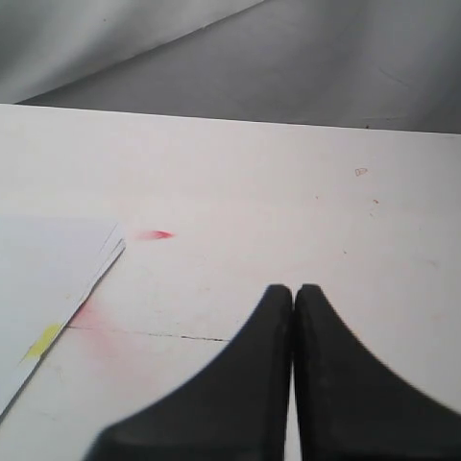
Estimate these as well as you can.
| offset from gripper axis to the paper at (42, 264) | left 20.0 cm; down 10.5 cm |
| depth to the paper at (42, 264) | 39.5 cm |
